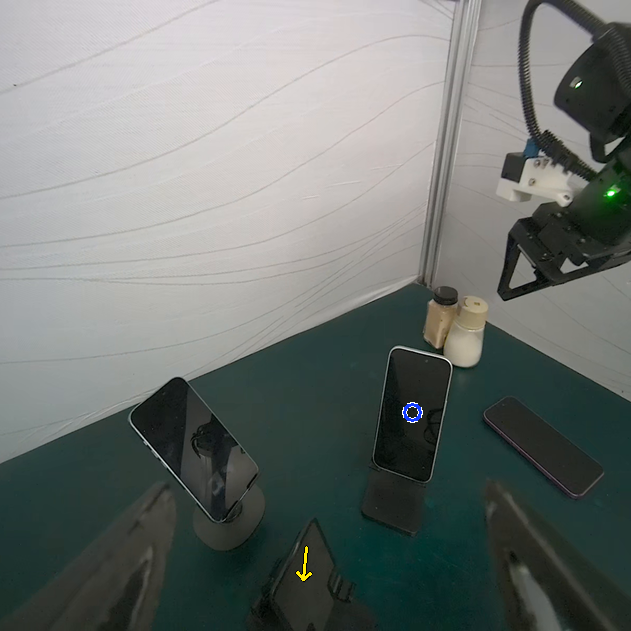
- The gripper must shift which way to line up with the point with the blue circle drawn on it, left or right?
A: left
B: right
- B: right
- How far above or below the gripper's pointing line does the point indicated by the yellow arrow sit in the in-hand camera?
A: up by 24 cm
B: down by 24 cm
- B: down by 24 cm
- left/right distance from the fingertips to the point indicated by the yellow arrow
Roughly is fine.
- left by 2 cm
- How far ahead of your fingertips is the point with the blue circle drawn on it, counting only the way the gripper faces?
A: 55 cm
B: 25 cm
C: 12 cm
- B: 25 cm
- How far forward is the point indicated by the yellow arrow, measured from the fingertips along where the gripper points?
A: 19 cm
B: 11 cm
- B: 11 cm
